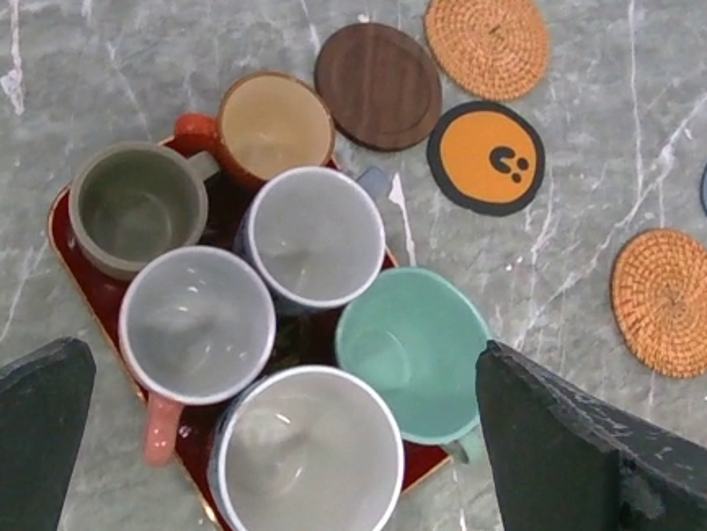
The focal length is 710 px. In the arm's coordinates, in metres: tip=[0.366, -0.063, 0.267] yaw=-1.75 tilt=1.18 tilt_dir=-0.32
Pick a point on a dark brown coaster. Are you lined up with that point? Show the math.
Dark brown coaster: pixel (374, 69)
Where the gripper would land if lowered straight down: (171, 407)
Error right in the picture: about 0.128 m
Error up in the picture: about 0.227 m
Picture right, in the arm's axes = (cos(yaw), sin(yaw)) = (cos(-1.75), sin(-1.75)) = (-0.178, -0.984)
Picture up, in the arm's axes = (-sin(yaw), cos(yaw)) = (0.984, -0.178)
Move = error right * picture right + error up * picture up = 0.128 * (-0.178, -0.984) + 0.227 * (0.984, -0.178) = (0.201, -0.166) m
Target = tip + move = (0.366, -0.063) + (0.201, -0.166) = (0.567, -0.229) m
Length of the move = sqrt(0.201^2 + (-0.166)^2) = 0.261 m
Lined up (within 0.02 m)? 0.261 >= 0.02, so no
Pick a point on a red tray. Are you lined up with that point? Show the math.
Red tray: pixel (302, 347)
Where the gripper would land if lowered straight down: (171, 407)
Error right in the picture: about 0.083 m
Error up in the picture: about 0.042 m
Picture right, in the arm's axes = (cos(yaw), sin(yaw)) = (cos(-1.75), sin(-1.75)) = (-0.178, -0.984)
Picture up, in the arm's axes = (-sin(yaw), cos(yaw)) = (0.984, -0.178)
Move = error right * picture right + error up * picture up = 0.083 * (-0.178, -0.984) + 0.042 * (0.984, -0.178) = (0.027, -0.089) m
Target = tip + move = (0.366, -0.063) + (0.027, -0.089) = (0.393, -0.152) m
Length of the move = sqrt(0.027^2 + (-0.089)^2) = 0.093 m
Lined up (within 0.02 m)? 0.093 >= 0.02, so no
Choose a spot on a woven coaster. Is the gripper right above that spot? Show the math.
Woven coaster: pixel (673, 296)
Where the gripper would land if lowered straight down: (171, 407)
Error right in the picture: about 0.361 m
Error up in the picture: about 0.094 m
Picture right, in the arm's axes = (cos(yaw), sin(yaw)) = (cos(-1.75), sin(-1.75)) = (-0.178, -0.984)
Picture up, in the arm's axes = (-sin(yaw), cos(yaw)) = (0.984, -0.178)
Move = error right * picture right + error up * picture up = 0.361 * (-0.178, -0.984) + 0.094 * (0.984, -0.178) = (0.028, -0.372) m
Target = tip + move = (0.366, -0.063) + (0.028, -0.372) = (0.394, -0.435) m
Length of the move = sqrt(0.028^2 + (-0.372)^2) = 0.373 m
Lined up (within 0.02 m)? 0.373 >= 0.02, so no
